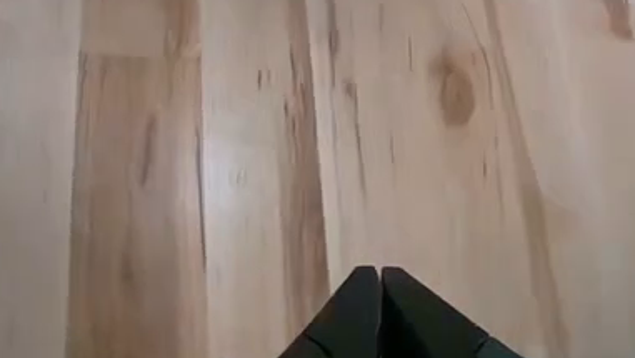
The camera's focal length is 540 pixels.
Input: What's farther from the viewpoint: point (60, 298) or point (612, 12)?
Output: Point (612, 12)
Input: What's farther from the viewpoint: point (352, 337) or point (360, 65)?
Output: Point (360, 65)
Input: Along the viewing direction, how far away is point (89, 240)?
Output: 7.2 inches
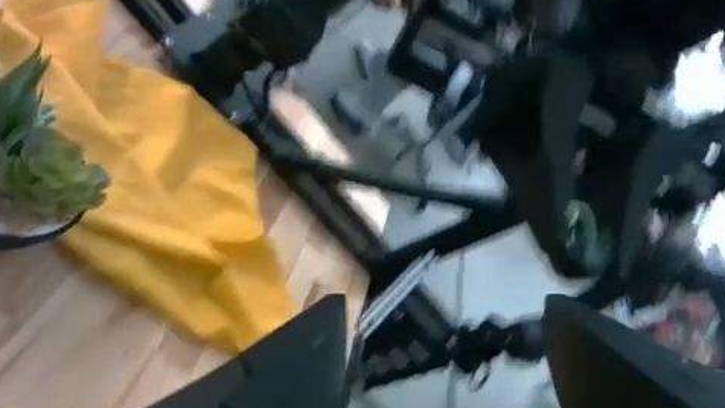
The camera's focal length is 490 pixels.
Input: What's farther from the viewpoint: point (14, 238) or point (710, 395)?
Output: Point (14, 238)
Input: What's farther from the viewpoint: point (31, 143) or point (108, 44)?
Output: Point (108, 44)
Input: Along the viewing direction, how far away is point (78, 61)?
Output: 19.0 inches
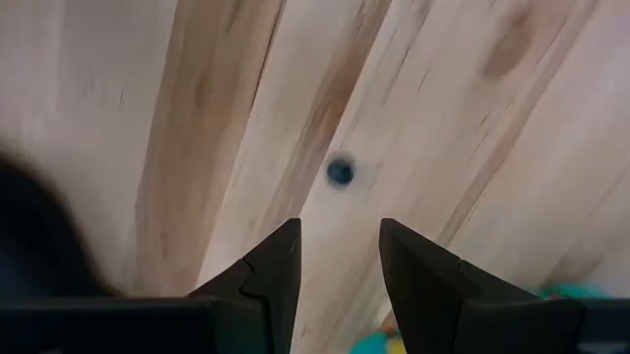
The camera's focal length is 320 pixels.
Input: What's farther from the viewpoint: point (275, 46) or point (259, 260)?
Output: Point (275, 46)
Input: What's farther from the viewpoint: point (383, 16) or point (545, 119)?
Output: Point (545, 119)
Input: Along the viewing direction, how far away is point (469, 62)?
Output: 6.2 inches
